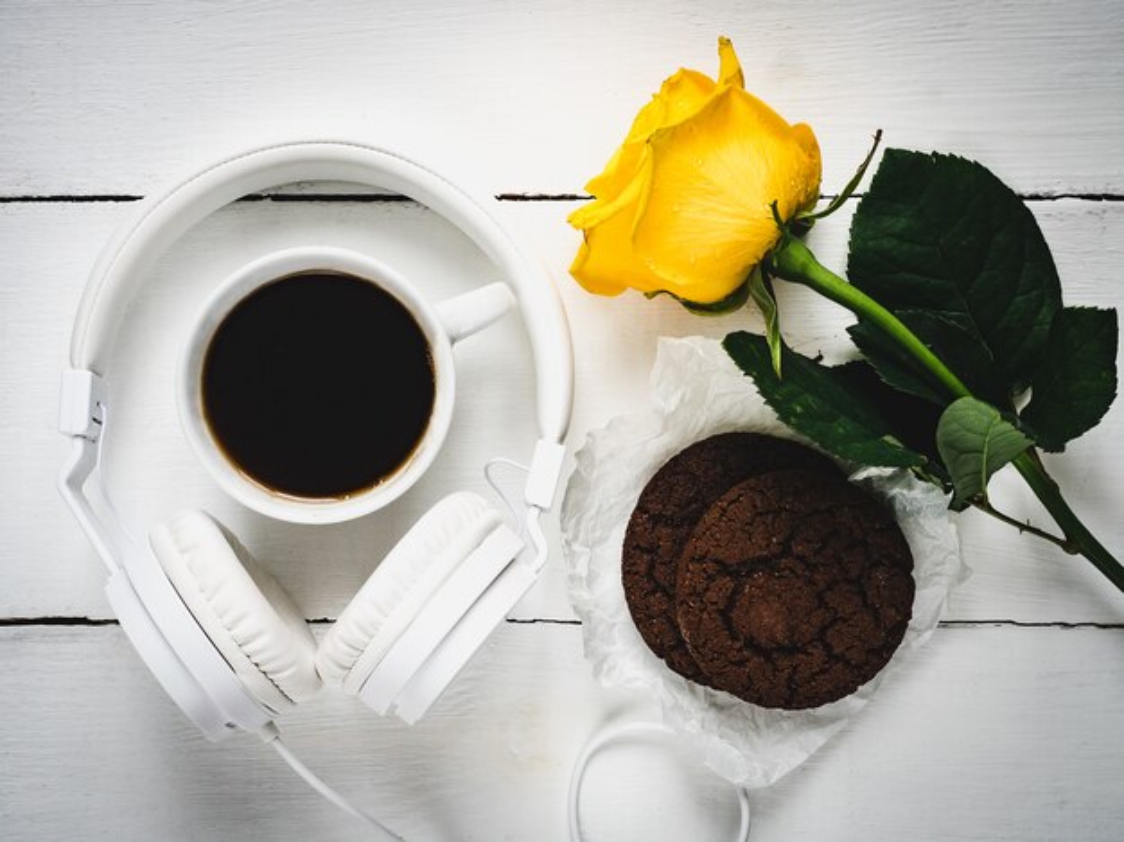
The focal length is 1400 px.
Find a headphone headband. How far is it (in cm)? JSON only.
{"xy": [325, 167], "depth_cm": 44.6}
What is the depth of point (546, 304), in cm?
43.0
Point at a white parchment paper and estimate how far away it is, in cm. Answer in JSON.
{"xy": [598, 561], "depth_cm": 46.7}
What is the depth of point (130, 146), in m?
0.475
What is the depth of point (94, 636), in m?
0.479
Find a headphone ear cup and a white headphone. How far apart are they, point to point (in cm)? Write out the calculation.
Headphone ear cup: pixel (403, 587), depth ≈ 42.1 cm
White headphone: pixel (205, 562), depth ≈ 41.6 cm
Gap in the image plane ≈ 5.9 cm
Depth gap = 42.1 - 41.6 = 0.5 cm
Straight-line distance = √(gap in the image plane² + depth gap²) = √(5.9² + 0.5²) = 5.9 cm
